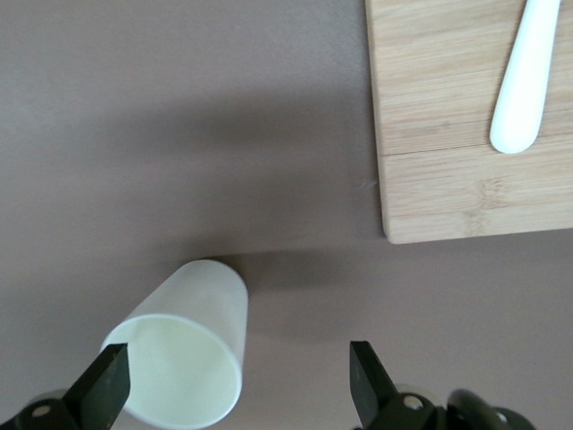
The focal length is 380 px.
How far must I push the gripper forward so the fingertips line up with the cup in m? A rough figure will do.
0.09 m.
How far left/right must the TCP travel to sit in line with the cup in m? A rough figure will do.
Left 0.04 m.
